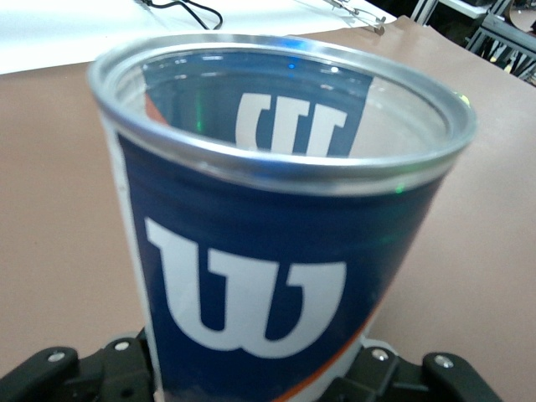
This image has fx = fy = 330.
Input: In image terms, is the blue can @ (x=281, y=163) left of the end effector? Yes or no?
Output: no
